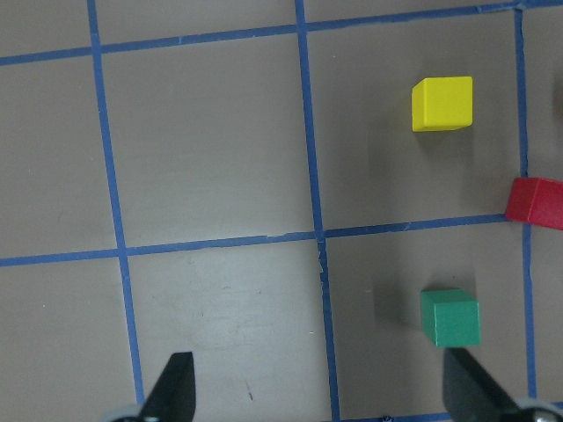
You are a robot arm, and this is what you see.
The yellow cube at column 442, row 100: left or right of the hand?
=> right
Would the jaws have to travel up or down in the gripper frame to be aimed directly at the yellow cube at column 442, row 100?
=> up
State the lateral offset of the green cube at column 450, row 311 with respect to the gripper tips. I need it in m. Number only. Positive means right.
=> 0.16
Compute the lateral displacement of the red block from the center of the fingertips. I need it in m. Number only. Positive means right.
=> 0.25
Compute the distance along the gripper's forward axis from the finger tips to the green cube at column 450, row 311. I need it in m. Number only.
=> 0.27
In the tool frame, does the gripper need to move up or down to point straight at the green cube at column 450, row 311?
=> down
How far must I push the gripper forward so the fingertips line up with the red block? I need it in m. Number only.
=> 0.27
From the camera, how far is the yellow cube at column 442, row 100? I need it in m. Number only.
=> 0.42
